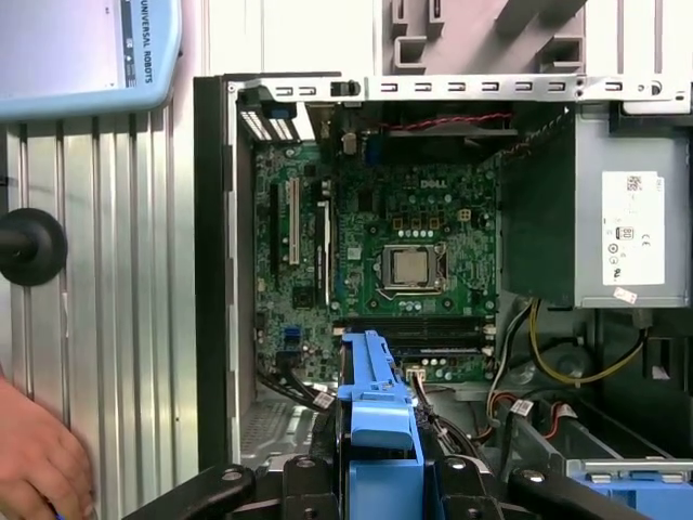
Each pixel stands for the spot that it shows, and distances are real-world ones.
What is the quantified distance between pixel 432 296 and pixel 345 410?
12.10 inches

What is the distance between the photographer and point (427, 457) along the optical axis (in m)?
0.123

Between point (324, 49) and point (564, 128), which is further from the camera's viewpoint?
point (324, 49)

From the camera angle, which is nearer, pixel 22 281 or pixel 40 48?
pixel 40 48

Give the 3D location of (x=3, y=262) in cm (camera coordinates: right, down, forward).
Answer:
(-36.4, -0.2, 44.9)

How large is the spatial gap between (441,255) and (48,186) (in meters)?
0.424

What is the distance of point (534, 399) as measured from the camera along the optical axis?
1.416 ft

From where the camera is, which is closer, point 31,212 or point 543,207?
point 543,207

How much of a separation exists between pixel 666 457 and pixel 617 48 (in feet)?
1.297

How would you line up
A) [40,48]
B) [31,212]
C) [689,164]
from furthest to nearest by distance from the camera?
[31,212]
[40,48]
[689,164]

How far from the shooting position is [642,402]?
0.363 m

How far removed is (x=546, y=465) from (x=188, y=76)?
0.491 m

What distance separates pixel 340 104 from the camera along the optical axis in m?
0.294

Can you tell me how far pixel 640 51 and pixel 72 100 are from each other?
584 millimetres

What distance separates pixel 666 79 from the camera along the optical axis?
0.277 metres

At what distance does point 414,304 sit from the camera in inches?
17.15

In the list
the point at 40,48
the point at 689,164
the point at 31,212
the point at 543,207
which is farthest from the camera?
the point at 31,212

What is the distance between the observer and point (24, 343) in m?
0.461

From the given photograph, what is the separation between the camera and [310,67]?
449 mm

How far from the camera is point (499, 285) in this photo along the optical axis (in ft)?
1.450

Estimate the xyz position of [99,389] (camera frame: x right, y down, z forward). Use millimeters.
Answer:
(-269, 135, 461)

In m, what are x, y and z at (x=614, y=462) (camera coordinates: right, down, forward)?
(0.182, 0.133, 0.287)

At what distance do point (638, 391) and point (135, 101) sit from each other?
0.537 m
